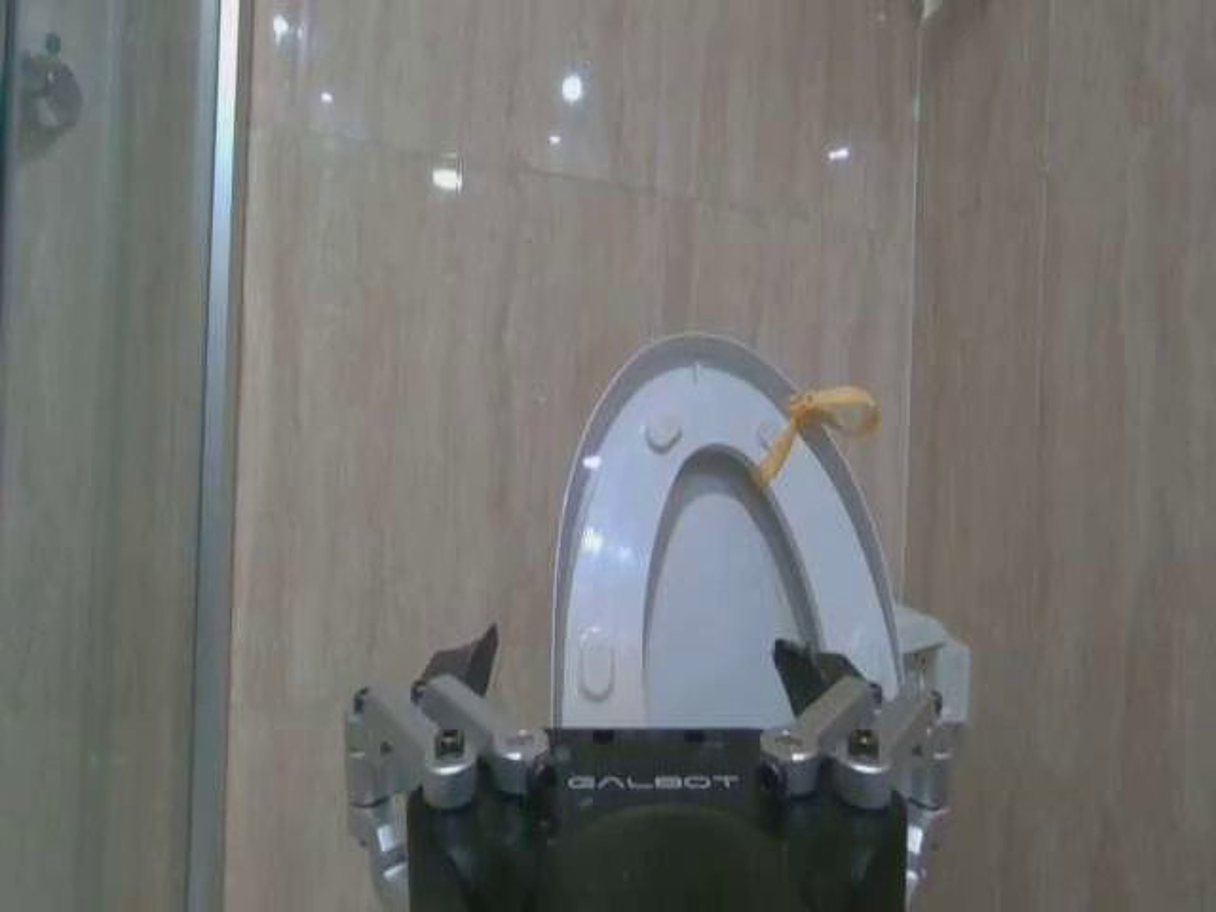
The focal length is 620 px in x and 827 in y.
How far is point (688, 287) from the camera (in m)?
1.016
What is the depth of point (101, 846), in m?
0.703
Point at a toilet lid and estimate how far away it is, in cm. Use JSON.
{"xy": [690, 565], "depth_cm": 71.1}
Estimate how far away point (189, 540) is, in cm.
80.6
